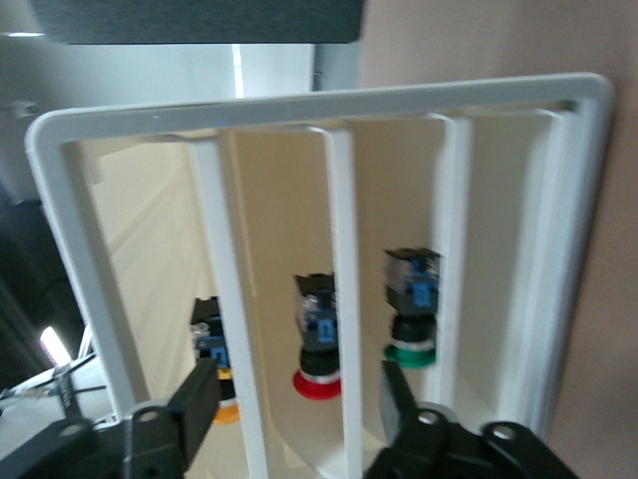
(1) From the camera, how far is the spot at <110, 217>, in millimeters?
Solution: 209
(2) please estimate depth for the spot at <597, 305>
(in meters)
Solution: 0.242
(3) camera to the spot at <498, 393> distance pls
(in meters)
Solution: 0.313
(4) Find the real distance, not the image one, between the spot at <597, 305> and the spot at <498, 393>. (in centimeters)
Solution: 11.3
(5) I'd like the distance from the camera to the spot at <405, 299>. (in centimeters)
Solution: 25.4
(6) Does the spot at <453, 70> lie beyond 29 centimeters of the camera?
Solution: yes
